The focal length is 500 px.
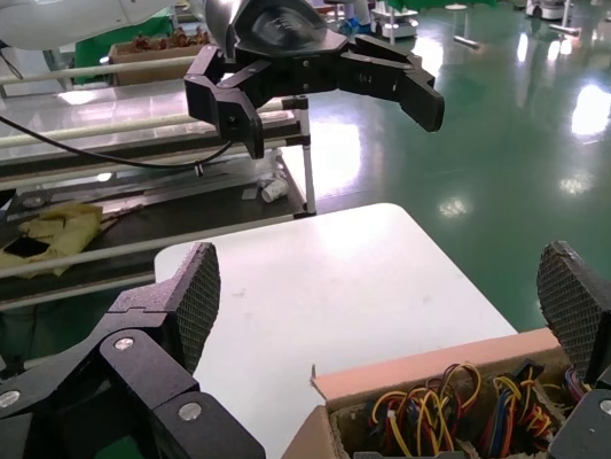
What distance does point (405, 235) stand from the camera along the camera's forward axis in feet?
3.479

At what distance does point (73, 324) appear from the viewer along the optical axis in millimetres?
1798

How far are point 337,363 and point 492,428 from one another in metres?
0.399

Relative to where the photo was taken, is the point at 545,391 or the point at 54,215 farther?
the point at 54,215

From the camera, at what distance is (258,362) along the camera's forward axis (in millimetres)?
792

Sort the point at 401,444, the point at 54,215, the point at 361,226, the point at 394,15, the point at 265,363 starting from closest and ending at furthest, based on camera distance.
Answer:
the point at 401,444 → the point at 265,363 → the point at 361,226 → the point at 54,215 → the point at 394,15

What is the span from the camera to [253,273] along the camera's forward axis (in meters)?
0.990

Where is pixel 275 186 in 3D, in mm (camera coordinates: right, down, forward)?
(-110, -163, 1914)

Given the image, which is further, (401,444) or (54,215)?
(54,215)

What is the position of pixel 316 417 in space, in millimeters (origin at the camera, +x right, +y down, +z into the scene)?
(10, 155, 414)

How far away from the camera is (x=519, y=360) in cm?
42.7

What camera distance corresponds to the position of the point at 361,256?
3.311 ft

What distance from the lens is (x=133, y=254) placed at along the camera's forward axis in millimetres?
1625

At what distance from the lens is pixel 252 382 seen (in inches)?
29.77

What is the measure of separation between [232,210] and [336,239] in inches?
31.76

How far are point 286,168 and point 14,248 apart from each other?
3.182 feet

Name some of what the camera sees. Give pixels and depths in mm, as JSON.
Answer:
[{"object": "white counter", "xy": [346, 284], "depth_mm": 938}]

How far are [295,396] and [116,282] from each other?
972 mm
